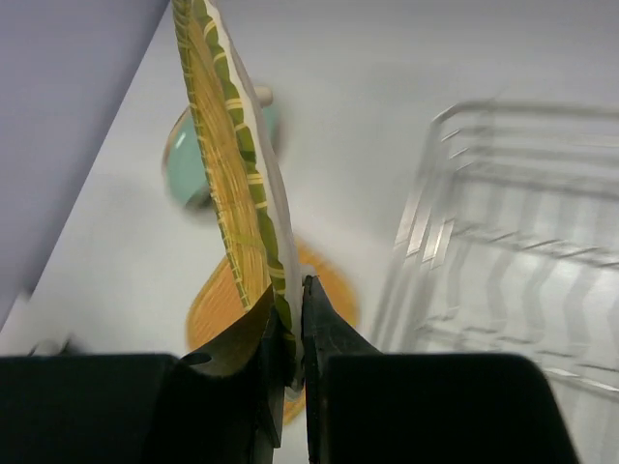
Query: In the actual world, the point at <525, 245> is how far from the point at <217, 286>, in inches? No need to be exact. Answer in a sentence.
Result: The estimated distance from the point at <217, 286> to the point at <525, 245> is 14 inches.
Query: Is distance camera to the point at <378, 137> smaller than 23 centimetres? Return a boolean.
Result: false
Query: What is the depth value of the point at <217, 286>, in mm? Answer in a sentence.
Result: From where the picture was taken, the point at <217, 286> is about 490 millimetres away.
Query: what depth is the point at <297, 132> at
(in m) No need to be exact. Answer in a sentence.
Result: The distance from the camera to the point at <297, 132> is 0.52 metres.
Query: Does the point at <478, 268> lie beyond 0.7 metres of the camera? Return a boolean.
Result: false
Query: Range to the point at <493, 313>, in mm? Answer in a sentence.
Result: The point at <493, 313> is at a depth of 364 millimetres.
